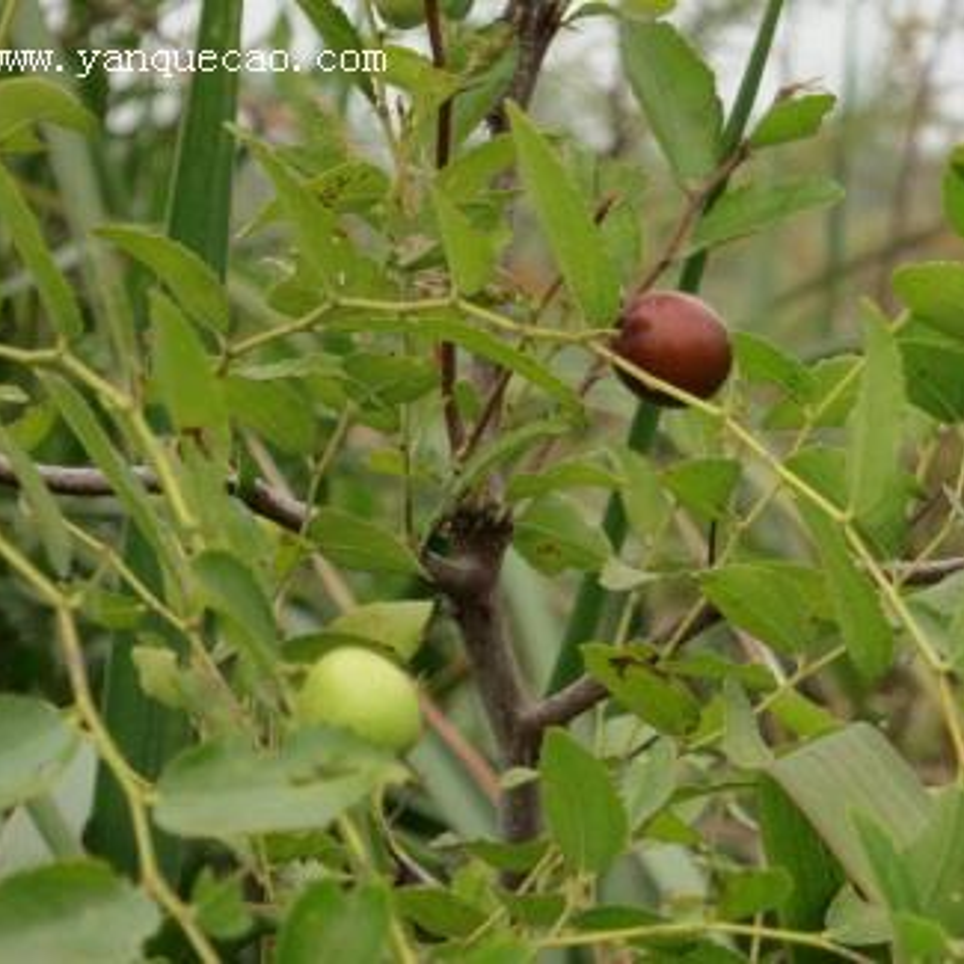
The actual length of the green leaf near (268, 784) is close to 36 mm.
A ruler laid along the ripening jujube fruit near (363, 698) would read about 19 mm.
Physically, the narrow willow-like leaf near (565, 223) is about 42 mm in length.
